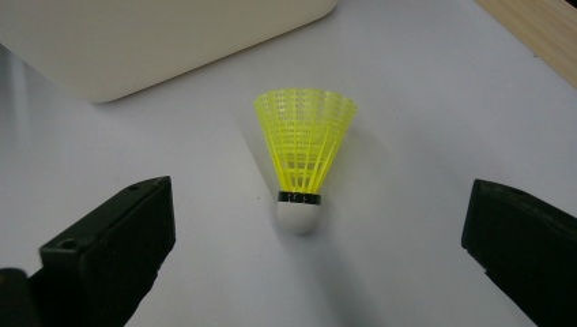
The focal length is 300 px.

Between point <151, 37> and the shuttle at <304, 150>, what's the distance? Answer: 131 mm
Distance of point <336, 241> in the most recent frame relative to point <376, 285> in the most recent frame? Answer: 33 mm
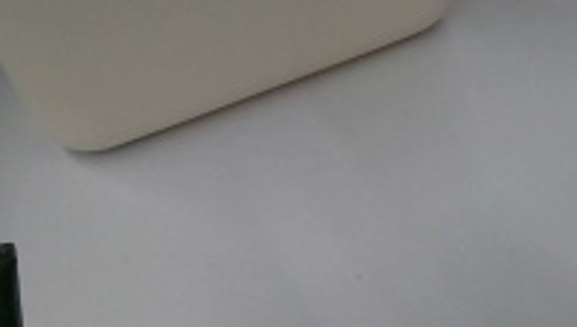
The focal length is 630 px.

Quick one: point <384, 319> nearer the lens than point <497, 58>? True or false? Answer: true
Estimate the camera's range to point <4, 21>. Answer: 256 mm
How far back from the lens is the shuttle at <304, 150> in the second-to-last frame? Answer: 168 mm
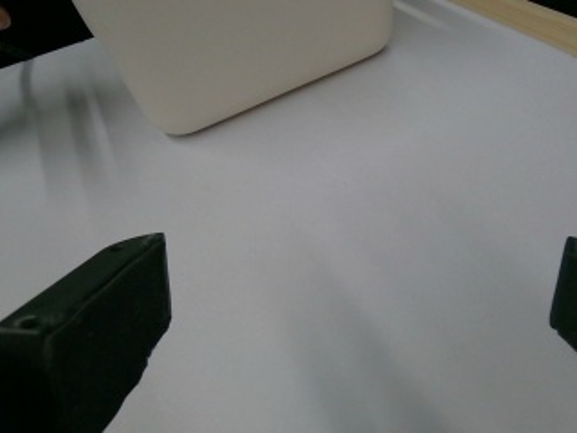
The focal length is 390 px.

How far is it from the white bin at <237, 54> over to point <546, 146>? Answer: 240 mm
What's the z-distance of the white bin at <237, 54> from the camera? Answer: 309 mm
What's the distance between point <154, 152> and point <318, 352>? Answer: 230 mm
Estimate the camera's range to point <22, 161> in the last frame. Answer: 374 mm
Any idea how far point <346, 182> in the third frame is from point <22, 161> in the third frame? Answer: 300 mm
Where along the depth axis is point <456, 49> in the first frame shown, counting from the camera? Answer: 240 mm
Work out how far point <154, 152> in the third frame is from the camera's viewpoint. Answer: 346 mm
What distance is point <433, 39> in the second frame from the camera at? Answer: 375 mm
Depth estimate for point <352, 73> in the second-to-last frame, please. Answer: 359 mm
